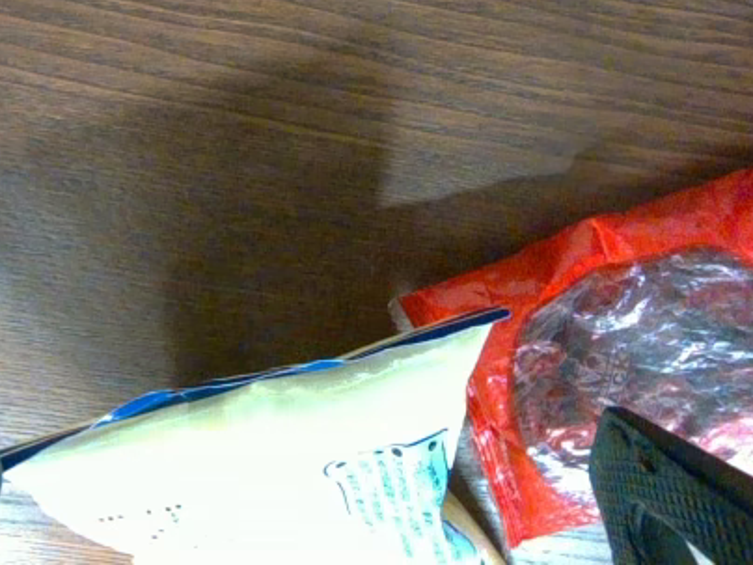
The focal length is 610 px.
Query: The red bag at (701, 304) — left of the gripper or not? Yes or no?
Result: no
Query: how far forward must the claw go to be level with the red bag
I need it in meters. Tell me briefly.
Result: That'd be 0.064m.
